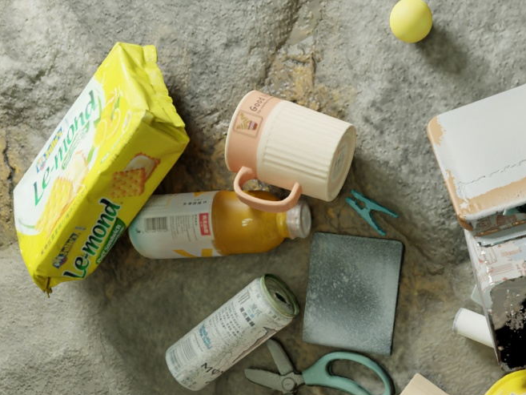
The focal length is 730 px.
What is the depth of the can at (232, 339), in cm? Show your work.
Endpoints: (174, 379), (289, 288)
Actual span ≈ 15.5 cm
Span in pixels = √((289 − 174)² + (379 − 288)²) = 147 px
Depth = focal length × actual span / span in pixels = 730 × 15.5 / 147 = 77.0 cm
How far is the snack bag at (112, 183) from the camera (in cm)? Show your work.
Endpoints: (162, 78), (27, 268)
Actual span ≈ 24.1 cm
Span in pixels = √((162 − 27)² + (268 − 78)²) = 233 px
Depth = focal length × actual span / span in pixels = 730 × 24.1 / 233 = 75.5 cm
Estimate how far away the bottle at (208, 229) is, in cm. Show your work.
Endpoints: (128, 229), (311, 217)
Actual span ≈ 18.9 cm
Span in pixels = √((311 − 128)² + (229 − 217)²) = 183 px
Depth = focal length × actual span / span in pixels = 730 × 18.9 / 183 = 75.4 cm
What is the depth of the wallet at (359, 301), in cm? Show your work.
Endpoints: (358, 236), (345, 349)
Actual span ≈ 11.8 cm
Span in pixels = √((358 − 345)² + (349 − 236)²) = 114 px
Depth = focal length × actual span / span in pixels = 730 × 11.8 / 114 = 75.6 cm
